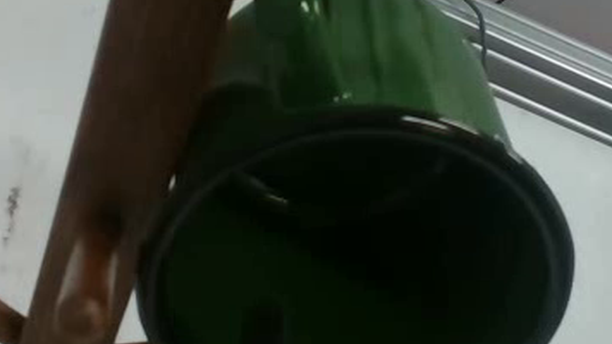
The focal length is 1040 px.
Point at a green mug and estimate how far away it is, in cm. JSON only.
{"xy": [351, 193], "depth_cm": 28.0}
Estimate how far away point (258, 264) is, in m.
0.27
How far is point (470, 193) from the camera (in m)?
0.26
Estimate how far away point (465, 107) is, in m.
0.20
